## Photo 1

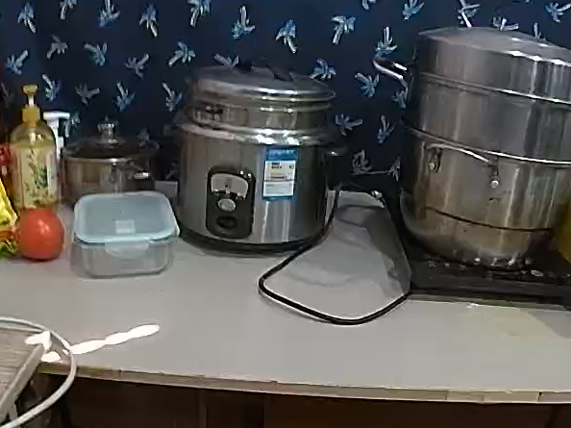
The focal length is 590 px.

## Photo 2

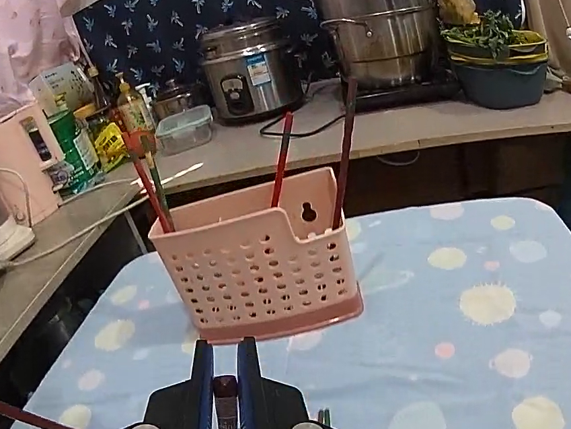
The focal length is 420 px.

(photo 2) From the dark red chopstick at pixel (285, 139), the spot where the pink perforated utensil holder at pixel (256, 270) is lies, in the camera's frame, 1.2 in to the left, 5.1 in down and 0.1 in back.
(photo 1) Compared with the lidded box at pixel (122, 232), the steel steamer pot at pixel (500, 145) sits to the right in the photo.
